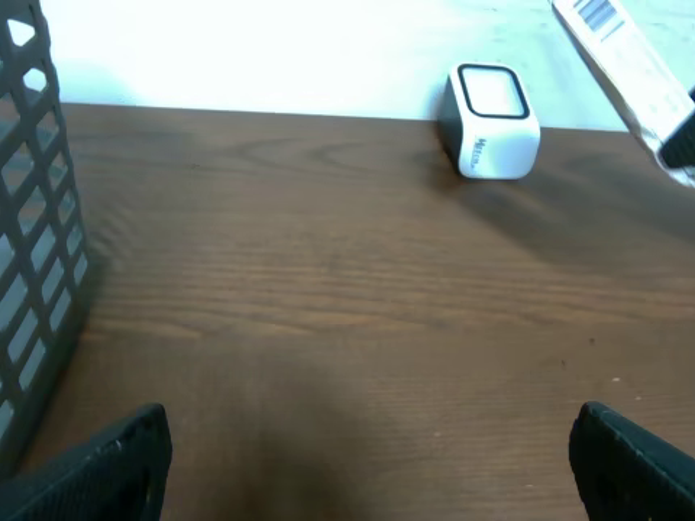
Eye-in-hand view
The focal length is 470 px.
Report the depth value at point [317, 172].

Depth: 494mm.

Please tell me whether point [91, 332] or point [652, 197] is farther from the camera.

That's point [652, 197].

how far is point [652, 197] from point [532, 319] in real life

~286mm

